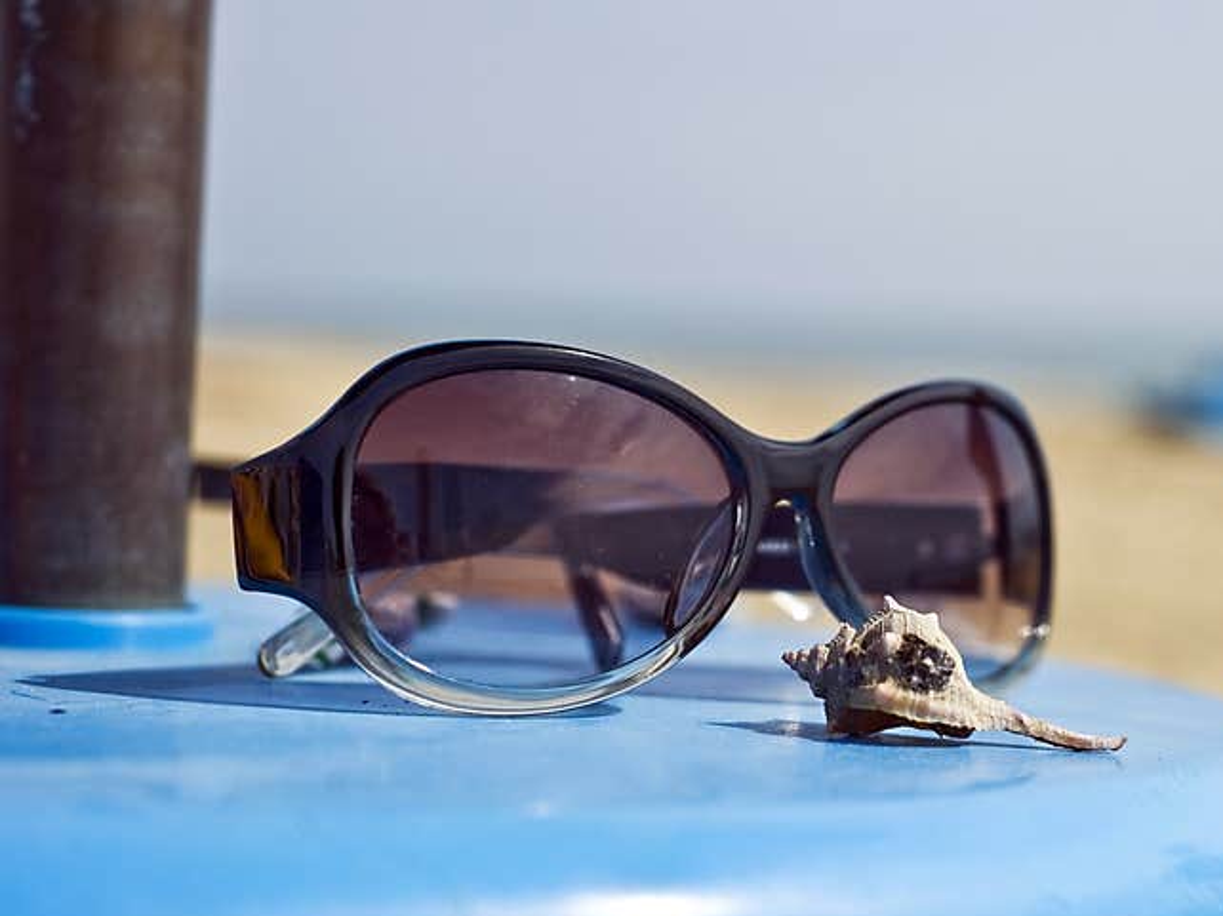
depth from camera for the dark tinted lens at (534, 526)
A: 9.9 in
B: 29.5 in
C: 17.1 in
C
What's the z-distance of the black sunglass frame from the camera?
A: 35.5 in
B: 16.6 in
B
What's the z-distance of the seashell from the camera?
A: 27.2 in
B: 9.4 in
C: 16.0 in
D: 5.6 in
C
